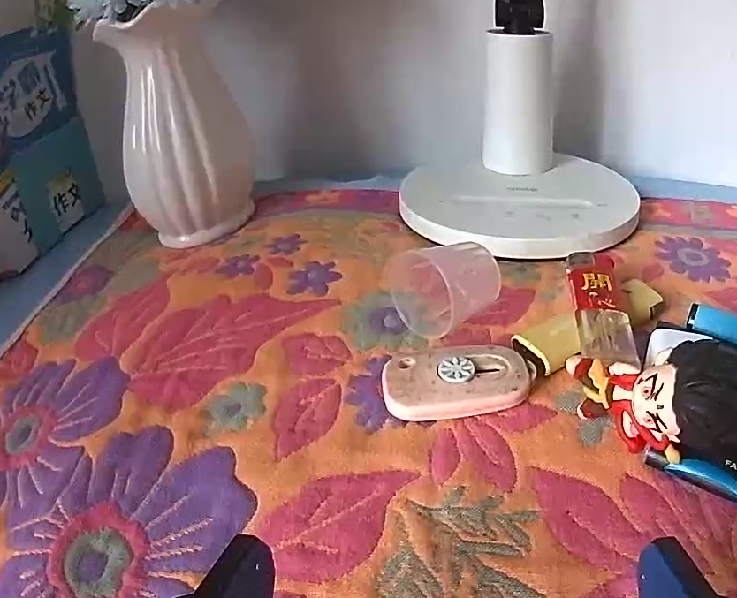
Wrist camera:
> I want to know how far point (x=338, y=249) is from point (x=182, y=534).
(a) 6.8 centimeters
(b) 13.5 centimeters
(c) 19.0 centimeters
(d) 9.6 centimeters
c
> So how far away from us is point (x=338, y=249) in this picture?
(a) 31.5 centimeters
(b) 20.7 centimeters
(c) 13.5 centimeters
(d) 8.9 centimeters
a
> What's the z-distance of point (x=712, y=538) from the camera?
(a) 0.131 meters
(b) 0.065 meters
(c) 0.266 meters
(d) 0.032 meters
a
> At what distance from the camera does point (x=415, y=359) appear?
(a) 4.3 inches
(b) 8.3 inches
b
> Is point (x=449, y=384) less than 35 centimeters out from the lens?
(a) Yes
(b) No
a
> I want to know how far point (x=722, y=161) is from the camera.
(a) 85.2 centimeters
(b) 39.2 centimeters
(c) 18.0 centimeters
b
